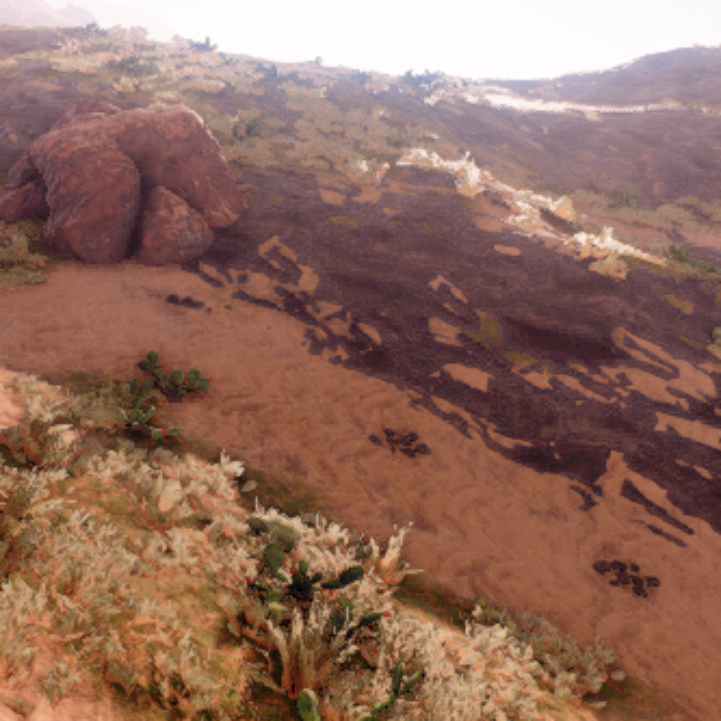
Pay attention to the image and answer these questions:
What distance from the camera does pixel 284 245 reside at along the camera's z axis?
40.4 feet

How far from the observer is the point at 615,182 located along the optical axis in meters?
22.1

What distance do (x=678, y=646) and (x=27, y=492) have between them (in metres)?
5.63

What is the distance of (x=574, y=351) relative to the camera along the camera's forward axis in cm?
1103

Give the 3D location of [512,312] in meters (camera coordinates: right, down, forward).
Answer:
(2.41, -0.78, 11.53)

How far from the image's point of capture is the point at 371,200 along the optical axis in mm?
13896

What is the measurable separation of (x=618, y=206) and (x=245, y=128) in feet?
34.5

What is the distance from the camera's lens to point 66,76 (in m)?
17.5

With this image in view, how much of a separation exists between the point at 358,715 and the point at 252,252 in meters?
9.15

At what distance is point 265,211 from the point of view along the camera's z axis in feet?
43.3

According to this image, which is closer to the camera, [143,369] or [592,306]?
[143,369]

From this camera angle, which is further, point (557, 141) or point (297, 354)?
point (557, 141)

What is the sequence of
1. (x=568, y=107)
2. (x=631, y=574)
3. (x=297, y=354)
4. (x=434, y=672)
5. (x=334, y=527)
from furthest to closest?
1. (x=568, y=107)
2. (x=297, y=354)
3. (x=631, y=574)
4. (x=334, y=527)
5. (x=434, y=672)

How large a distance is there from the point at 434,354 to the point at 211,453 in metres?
4.56

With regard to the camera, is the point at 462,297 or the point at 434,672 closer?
the point at 434,672

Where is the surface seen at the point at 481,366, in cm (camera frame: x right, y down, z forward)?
(172, 9, 1032)

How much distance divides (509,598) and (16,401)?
193 inches

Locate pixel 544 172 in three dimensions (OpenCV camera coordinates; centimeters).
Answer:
(567, -593, 2227)

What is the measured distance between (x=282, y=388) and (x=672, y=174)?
60.5ft

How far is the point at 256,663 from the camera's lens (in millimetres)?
4033

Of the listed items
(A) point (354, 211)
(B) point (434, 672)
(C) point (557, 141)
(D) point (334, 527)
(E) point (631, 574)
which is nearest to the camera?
(B) point (434, 672)

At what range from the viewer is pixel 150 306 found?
32.5 ft

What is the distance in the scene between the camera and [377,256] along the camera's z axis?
1232cm
